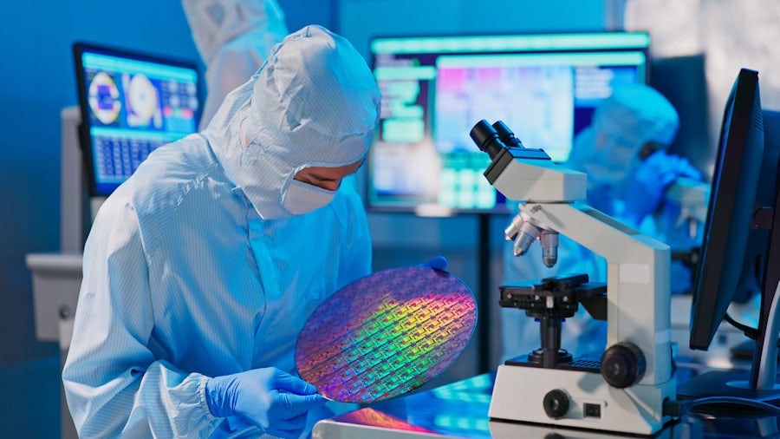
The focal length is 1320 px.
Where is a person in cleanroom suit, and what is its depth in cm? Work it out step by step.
Position in the image: (614, 194)
Endpoints: (526, 353), (661, 95)
Size in the image = sqrt((661 - 526)^2 + (353 - 95)^2) = 291 px
Actual size ≈ 74.8 cm
Depth = focal length * actual size / size in the image = 1320 * 74.8 / 291 = 339.3 cm
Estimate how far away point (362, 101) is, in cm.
215.4
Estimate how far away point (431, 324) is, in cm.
203.5
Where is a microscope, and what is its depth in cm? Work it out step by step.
Position in the image: (555, 299)
Endpoints: (501, 122), (620, 429)
Size in the image = sqrt((620 - 501)^2 + (429 - 122)^2) = 329 px
Actual size ≈ 46.3 cm
Depth = focal length * actual size / size in the image = 1320 * 46.3 / 329 = 185.8 cm
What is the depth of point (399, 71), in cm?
389.8
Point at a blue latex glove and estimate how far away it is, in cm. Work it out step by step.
Position in the image: (653, 183)
Endpoints: (622, 215), (682, 157)
Size in the image = sqrt((682 - 622)^2 + (215 - 157)^2) = 83 px
Actual size ≈ 21.8 cm
Depth = focal length * actual size / size in the image = 1320 * 21.8 / 83 = 346.7 cm
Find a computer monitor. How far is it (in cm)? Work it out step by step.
Position in the image: (477, 92)
Endpoints: (368, 157), (649, 37)
Size in the image = sqrt((649 - 368)^2 + (157 - 37)^2) = 306 px
Actual size ≈ 89.0 cm
Depth = focal length * actual size / size in the image = 1320 * 89.0 / 306 = 383.9 cm
